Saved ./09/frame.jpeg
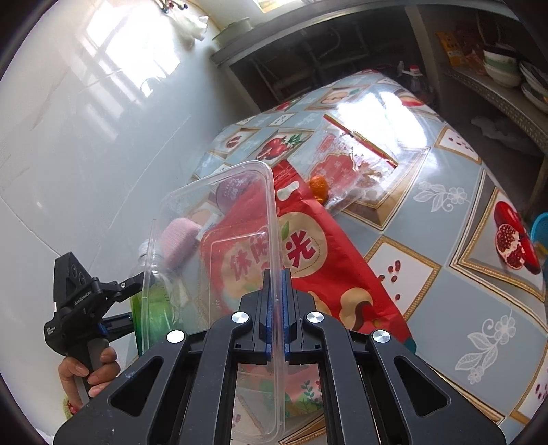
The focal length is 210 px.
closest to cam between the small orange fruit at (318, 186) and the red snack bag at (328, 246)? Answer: red snack bag
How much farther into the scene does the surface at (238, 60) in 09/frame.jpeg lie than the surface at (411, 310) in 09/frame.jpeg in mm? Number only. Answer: 711
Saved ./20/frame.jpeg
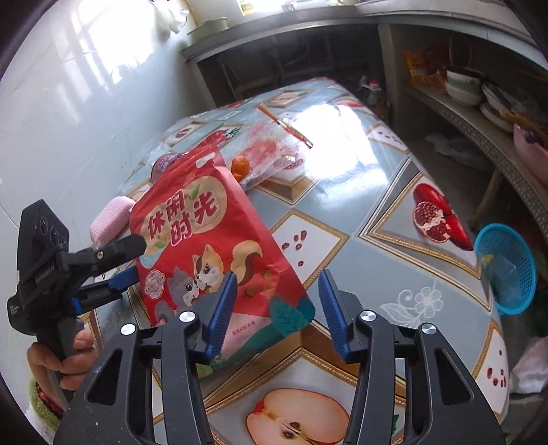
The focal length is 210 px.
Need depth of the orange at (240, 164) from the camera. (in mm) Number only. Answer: 237
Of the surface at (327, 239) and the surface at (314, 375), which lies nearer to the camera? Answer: surface at (314, 375)
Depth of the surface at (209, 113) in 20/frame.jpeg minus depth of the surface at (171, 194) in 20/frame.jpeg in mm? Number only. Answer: 396
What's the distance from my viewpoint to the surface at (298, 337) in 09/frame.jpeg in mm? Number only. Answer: 73
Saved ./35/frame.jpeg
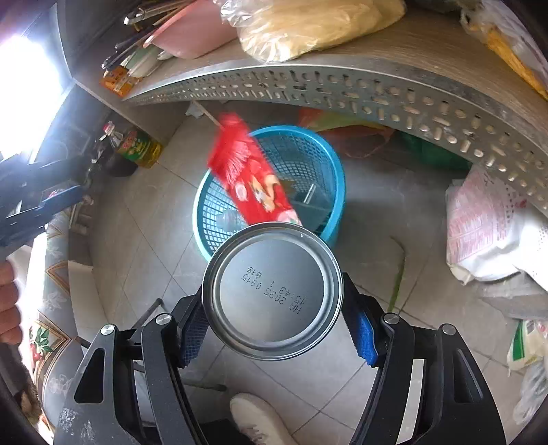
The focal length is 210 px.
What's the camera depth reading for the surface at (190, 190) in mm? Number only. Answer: 705
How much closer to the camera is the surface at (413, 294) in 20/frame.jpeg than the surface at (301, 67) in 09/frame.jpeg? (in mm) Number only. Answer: 1029
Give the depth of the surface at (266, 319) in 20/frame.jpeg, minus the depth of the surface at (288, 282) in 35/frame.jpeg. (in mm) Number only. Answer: 28
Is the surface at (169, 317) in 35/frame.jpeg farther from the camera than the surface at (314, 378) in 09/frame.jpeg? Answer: no
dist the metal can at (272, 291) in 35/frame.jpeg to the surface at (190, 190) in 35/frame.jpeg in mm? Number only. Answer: 710
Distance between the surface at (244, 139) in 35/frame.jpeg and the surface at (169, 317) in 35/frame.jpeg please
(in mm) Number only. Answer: 257
